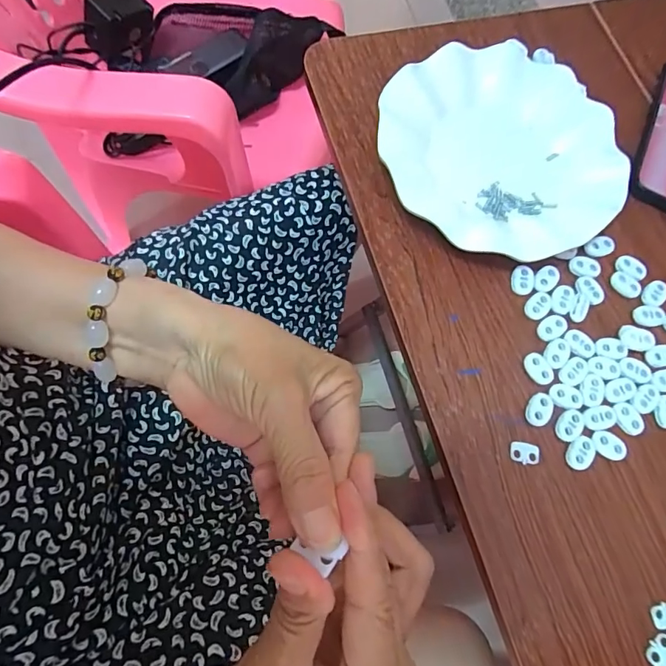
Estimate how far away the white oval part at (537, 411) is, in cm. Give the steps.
Edge pixels: (539, 392), (539, 427)
Real size ≈ 2.3 cm
Size in the image = 427 − 392 = 35 px
Focal length ≈ 450 px
Depth = focal length × real size ÷ size in the image = 450 × 2.3 ÷ 35 = 29.6 cm
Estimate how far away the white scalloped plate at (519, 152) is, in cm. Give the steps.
Edge pixels: (378, 156), (628, 156)
Real size ≈ 19.3 cm
Size in the image = 628 − 378 = 250 px
Depth = focal length × real size ÷ size in the image = 450 × 19.3 ÷ 250 = 34.7 cm
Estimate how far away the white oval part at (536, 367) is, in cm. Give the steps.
Edge pixels: (527, 354), (549, 384)
Real size ≈ 2.5 cm
Size in the image = √((549 − 527)² + (384 − 354)²) = 37 px
Depth = focal length × real size ÷ size in the image = 450 × 2.5 ÷ 37 = 30.4 cm
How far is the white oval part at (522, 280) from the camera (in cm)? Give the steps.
Edge pixels: (522, 265), (522, 296)
Real size ≈ 2.2 cm
Size in the image = 296 − 265 = 31 px
Depth = focal length × real size ÷ size in the image = 450 × 2.2 ÷ 31 = 31.9 cm
